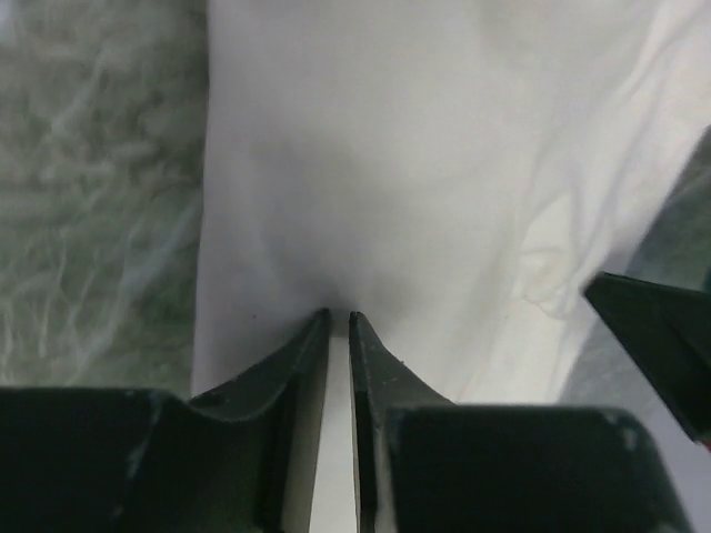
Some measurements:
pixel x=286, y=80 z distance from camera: 4.1 in.
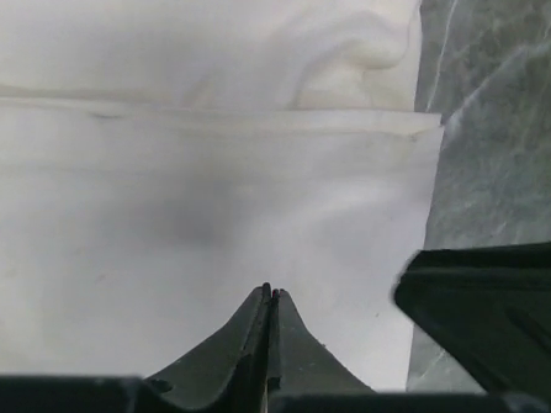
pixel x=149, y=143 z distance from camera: 8.1 in.
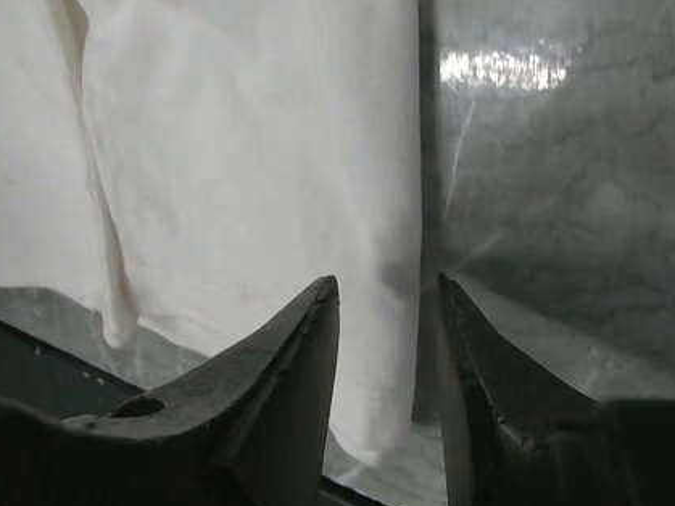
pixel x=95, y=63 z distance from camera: 7.9 in.
